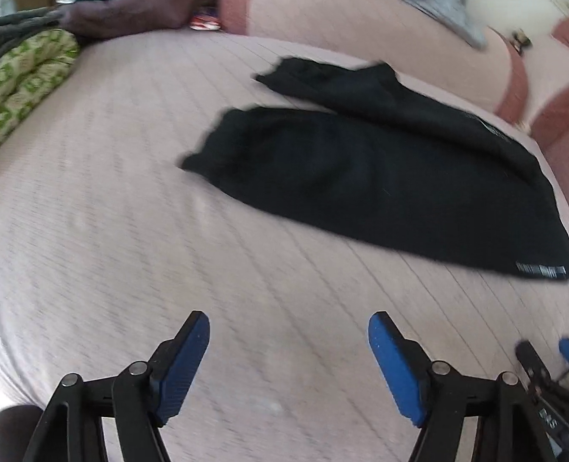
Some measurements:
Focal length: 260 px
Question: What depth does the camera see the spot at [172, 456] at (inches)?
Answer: roughly 3.8 inches

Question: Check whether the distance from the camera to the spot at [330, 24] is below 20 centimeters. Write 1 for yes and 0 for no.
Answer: 0

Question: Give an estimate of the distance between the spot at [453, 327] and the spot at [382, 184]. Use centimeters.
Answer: roughly 13.6 centimeters

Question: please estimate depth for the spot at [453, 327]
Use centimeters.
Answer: roughly 15.8 centimeters

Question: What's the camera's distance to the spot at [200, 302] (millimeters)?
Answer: roughly 148 millimeters

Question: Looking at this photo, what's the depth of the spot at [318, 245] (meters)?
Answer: roughly 0.183 meters

